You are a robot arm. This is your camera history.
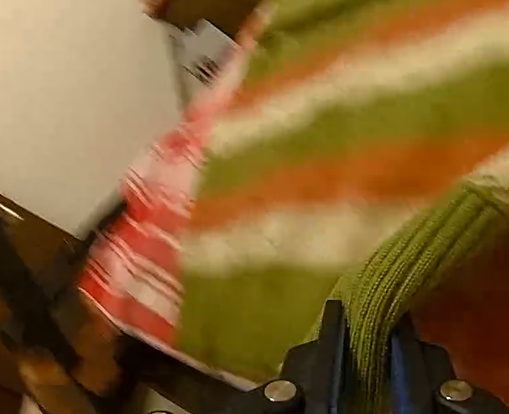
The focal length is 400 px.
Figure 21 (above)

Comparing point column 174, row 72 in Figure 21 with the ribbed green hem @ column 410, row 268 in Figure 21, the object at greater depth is point column 174, row 72 in Figure 21.
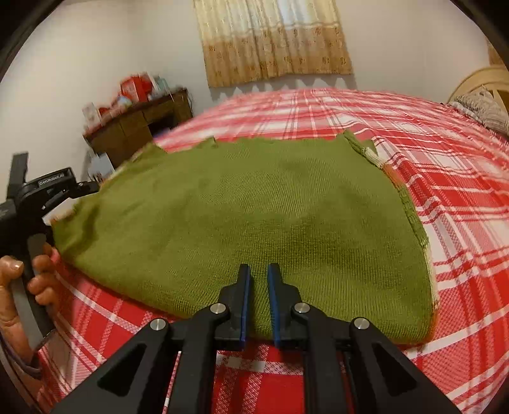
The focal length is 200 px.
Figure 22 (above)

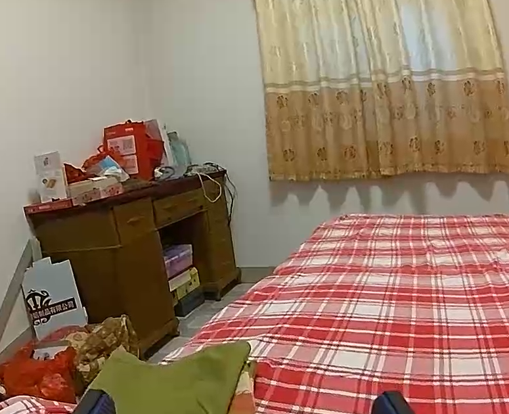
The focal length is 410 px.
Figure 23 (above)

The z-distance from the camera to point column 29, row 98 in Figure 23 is 5.7 ft.
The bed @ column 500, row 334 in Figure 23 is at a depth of 1.6 ft.
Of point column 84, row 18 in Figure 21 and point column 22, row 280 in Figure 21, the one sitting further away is point column 84, row 18 in Figure 21.
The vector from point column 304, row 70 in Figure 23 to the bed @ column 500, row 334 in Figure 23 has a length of 6.5 ft.
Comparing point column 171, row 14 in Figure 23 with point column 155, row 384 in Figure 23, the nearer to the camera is point column 155, row 384 in Figure 23.
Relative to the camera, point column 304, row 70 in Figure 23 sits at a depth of 7.3 ft.
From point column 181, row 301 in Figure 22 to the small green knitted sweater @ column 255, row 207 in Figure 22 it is 0.3 ft.
